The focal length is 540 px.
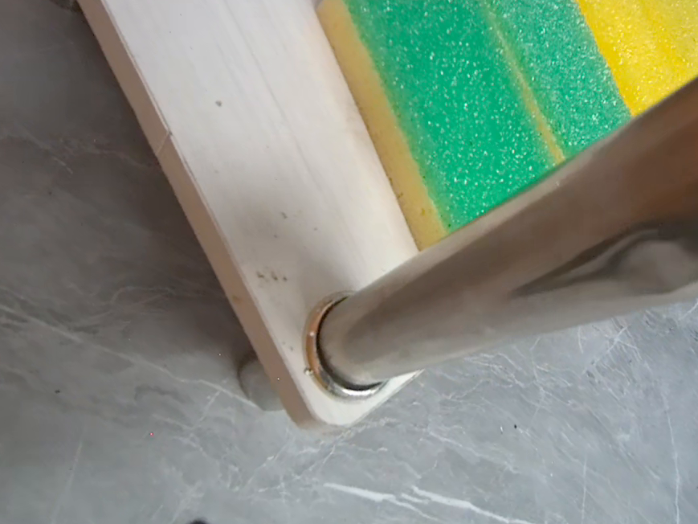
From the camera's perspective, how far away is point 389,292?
137 millimetres

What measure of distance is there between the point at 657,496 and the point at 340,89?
0.987ft

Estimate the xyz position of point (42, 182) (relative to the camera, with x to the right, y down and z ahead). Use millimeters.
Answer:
(-97, -25, 211)

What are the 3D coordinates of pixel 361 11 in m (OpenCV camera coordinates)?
(0.006, -0.080, 0.186)

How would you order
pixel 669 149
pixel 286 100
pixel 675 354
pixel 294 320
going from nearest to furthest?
1. pixel 669 149
2. pixel 294 320
3. pixel 286 100
4. pixel 675 354

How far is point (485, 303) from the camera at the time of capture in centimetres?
10.8

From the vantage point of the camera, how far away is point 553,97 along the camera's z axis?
0.743 ft

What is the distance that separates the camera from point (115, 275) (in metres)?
0.213

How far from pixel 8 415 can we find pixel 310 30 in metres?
0.145

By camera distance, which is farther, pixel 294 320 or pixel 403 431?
pixel 403 431

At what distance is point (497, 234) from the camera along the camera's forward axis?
0.104 m

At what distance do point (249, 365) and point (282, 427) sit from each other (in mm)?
27

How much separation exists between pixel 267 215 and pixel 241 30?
0.059 meters

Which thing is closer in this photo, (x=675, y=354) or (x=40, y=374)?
(x=40, y=374)

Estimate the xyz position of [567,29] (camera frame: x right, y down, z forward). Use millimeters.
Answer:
(108, -108, 248)

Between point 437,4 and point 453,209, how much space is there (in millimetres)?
80

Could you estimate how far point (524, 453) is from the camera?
0.272 metres

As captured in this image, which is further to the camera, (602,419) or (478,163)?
(602,419)

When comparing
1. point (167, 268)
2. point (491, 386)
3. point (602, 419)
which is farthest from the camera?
point (602, 419)

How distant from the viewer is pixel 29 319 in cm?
19.9

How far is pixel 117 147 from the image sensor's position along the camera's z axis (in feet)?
0.738

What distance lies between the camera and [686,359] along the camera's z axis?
366 mm

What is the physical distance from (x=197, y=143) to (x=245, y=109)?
0.063ft
